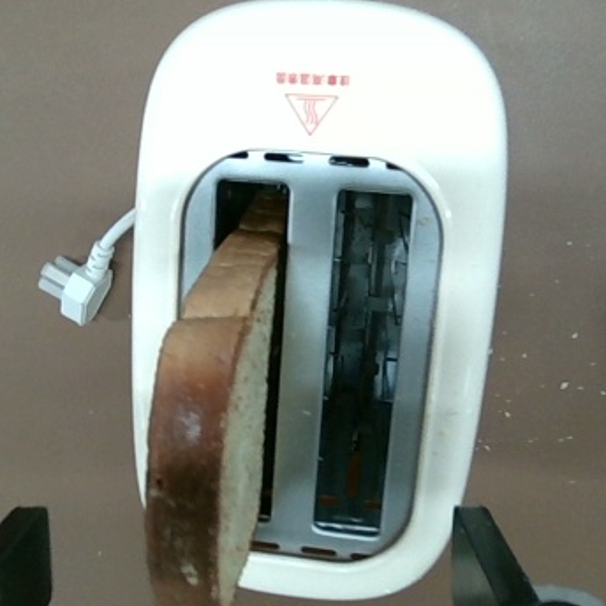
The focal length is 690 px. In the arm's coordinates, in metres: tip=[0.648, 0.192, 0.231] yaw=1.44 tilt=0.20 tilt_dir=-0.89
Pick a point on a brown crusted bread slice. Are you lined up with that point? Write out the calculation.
Brown crusted bread slice: pixel (212, 423)
Where the gripper would land: (300, 381)
Error right in the picture ≈ -0.012 m
Error up in the picture ≈ 0.022 m (as if seen from straight overhead; perspective puts the point's pixel below the landing spot)
Picture right, in the arm's axes = (cos(yaw), sin(yaw)) = (cos(1.44), sin(1.44)) = (0.130, 0.991)
Picture up, in the arm's axes = (-sin(yaw), cos(yaw)) = (-0.991, 0.130)
Move = error right * picture right + error up * picture up = -0.012 * (0.130, 0.991) + 0.022 * (-0.991, 0.130) = (-0.023, -0.009) m
New position = tip + move = (0.648, 0.192) + (-0.023, -0.009) = (0.625, 0.183) m
Distance to move = sqrt((-0.023)^2 + (-0.009)^2) = 0.025 m
Lined up (within 0.02 m)? 0.025 >= 0.02, so no
